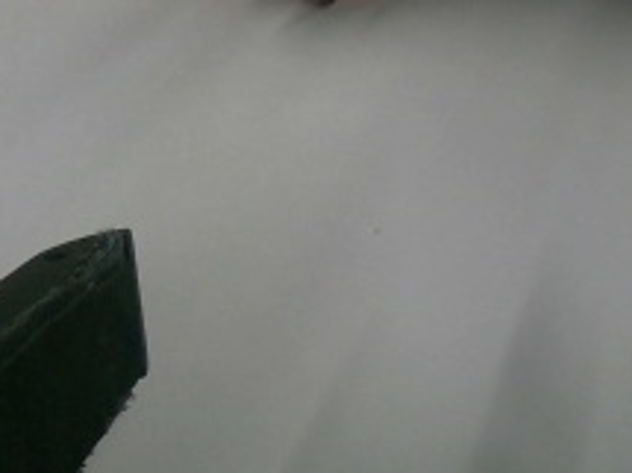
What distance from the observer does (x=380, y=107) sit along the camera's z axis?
0.203 meters

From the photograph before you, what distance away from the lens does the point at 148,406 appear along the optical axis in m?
0.149

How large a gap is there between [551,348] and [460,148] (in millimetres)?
69

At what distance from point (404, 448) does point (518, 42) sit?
0.497 feet

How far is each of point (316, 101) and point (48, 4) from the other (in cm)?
10.4

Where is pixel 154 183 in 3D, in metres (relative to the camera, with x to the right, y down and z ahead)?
(-0.044, -0.015, 0.185)

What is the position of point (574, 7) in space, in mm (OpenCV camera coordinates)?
(100, -89, 234)

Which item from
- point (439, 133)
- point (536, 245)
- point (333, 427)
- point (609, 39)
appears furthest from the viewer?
point (609, 39)

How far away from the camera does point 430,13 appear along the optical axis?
0.756ft

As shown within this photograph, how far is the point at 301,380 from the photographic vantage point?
0.498ft

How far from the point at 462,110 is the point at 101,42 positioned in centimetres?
12.2

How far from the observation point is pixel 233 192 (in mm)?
183

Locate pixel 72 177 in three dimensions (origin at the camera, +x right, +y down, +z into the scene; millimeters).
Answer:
(-67, -17, 187)

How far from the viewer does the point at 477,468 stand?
13.9 centimetres

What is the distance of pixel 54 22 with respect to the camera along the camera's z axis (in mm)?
226

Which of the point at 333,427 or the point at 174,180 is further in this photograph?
the point at 174,180

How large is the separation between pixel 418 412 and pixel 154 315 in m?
0.068

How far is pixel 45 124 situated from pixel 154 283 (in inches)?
2.66

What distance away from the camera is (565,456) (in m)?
0.140

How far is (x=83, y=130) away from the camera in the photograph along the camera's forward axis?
0.197 metres

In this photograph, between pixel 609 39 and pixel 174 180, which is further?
pixel 609 39

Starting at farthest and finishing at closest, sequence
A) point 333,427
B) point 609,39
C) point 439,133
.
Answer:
1. point 609,39
2. point 439,133
3. point 333,427

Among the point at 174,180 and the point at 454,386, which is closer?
the point at 454,386
